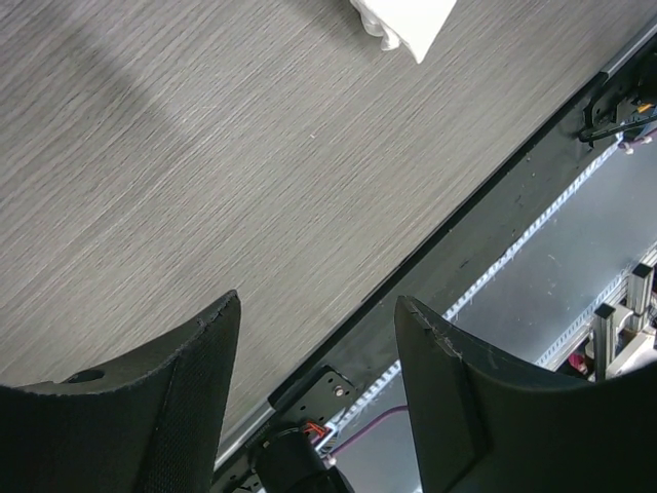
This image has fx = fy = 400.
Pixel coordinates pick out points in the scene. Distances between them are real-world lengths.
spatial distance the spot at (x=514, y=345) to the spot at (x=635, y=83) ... 40.1 cm
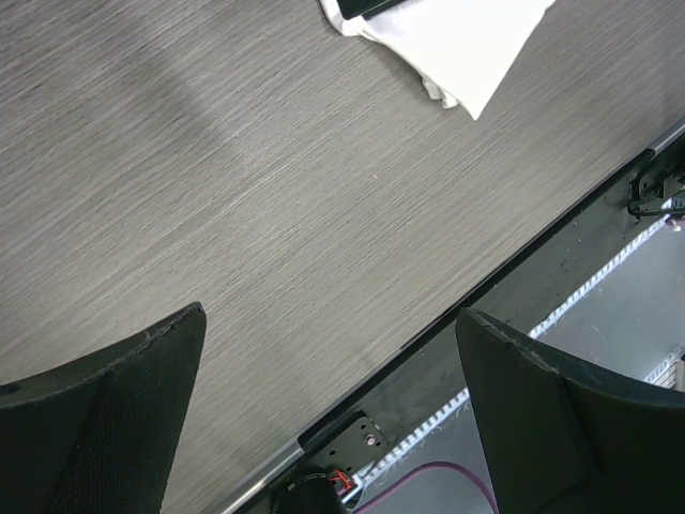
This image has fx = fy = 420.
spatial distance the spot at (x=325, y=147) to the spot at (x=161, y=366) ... 22.3 cm
